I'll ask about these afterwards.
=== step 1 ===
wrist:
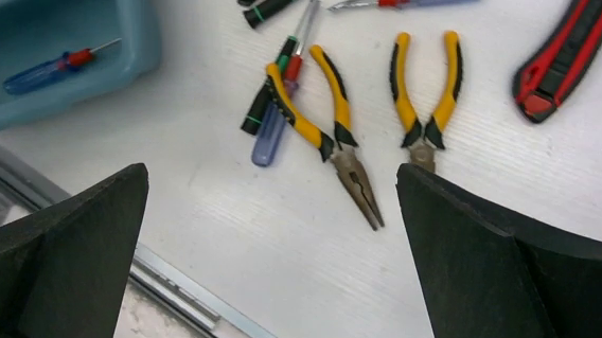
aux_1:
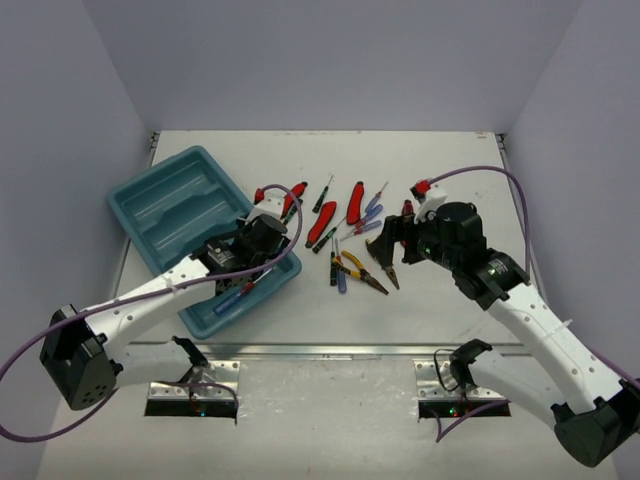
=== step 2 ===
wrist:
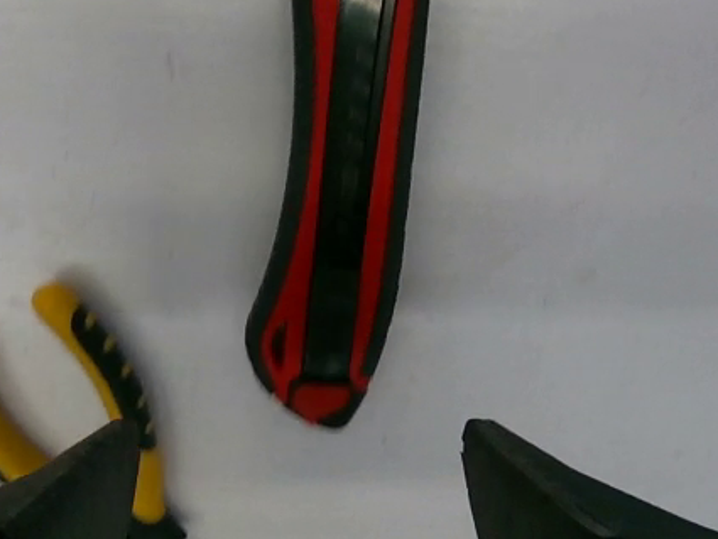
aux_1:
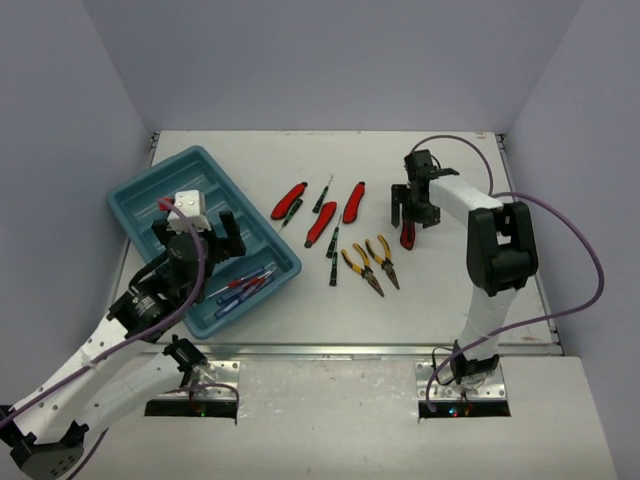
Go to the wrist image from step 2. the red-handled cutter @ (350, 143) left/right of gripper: right
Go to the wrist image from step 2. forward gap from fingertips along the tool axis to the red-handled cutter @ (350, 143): 0.064 m
